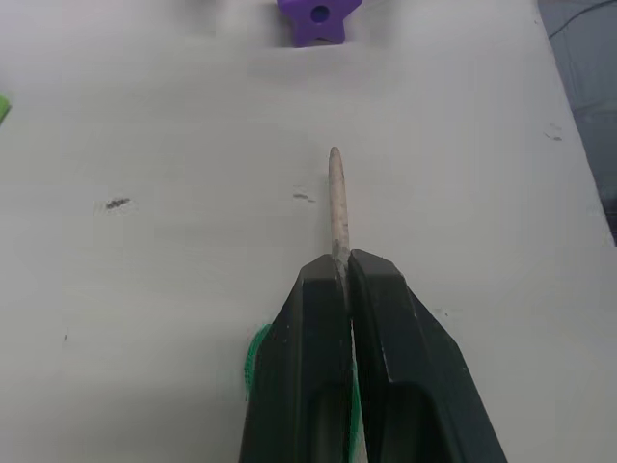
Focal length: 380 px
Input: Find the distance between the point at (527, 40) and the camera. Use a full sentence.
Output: Relative to the camera, the point at (527, 40) sits at a depth of 15.6 centimeters.
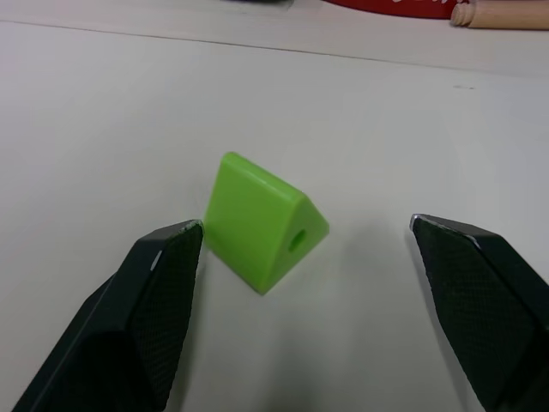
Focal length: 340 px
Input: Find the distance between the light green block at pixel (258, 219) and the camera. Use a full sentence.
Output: Relative to the camera, the light green block at pixel (258, 219) sits at a depth of 9.8 centimeters.
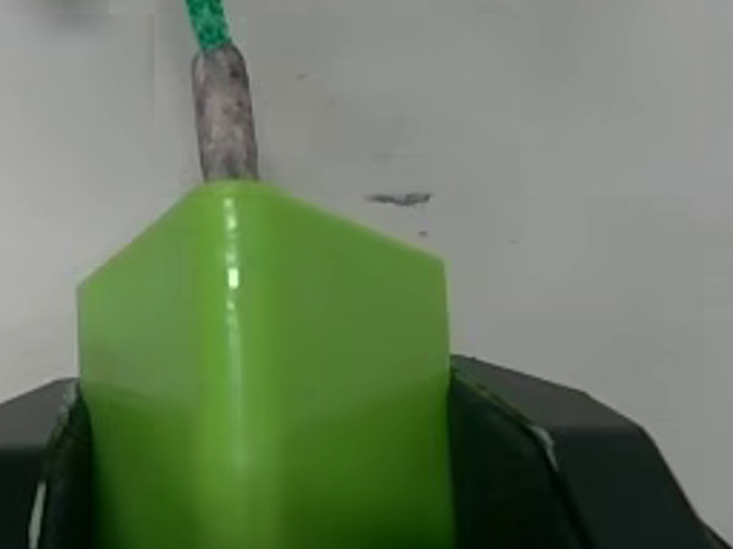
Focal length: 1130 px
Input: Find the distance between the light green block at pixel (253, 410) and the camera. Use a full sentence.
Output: Relative to the camera, the light green block at pixel (253, 410) sits at a depth of 7.7 centimeters.
